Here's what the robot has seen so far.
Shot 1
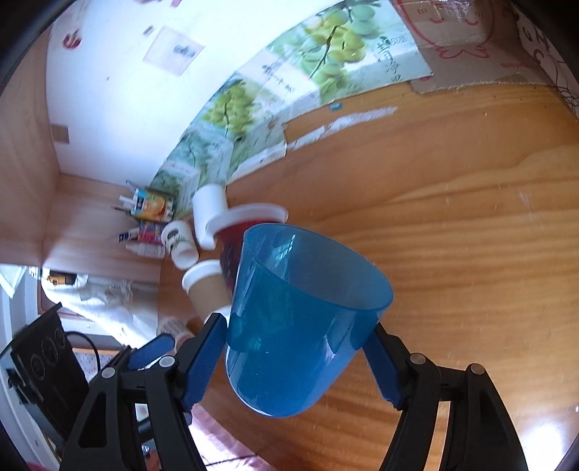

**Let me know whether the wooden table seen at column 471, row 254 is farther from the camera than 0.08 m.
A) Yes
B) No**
A

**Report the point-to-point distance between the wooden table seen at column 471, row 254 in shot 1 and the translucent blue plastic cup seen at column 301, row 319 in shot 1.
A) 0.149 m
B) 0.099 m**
A

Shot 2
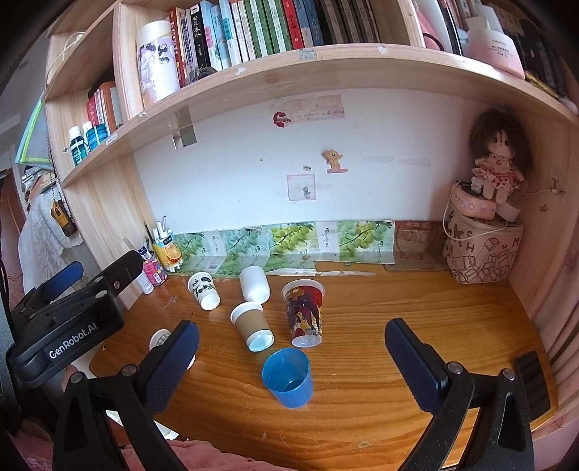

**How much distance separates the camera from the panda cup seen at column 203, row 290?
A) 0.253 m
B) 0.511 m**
B

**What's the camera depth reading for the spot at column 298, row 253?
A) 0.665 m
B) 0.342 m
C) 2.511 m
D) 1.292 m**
A

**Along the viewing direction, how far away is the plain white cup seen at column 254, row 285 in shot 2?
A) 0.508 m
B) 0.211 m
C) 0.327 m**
A

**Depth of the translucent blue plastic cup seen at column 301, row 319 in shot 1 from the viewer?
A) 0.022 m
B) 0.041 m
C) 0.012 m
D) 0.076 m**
D

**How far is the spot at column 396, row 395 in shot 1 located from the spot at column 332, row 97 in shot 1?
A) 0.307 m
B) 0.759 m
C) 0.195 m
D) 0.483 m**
A

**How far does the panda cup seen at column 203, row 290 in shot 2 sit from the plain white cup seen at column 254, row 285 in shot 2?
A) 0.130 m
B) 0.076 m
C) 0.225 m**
A

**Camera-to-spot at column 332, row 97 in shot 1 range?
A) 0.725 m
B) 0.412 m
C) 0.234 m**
C

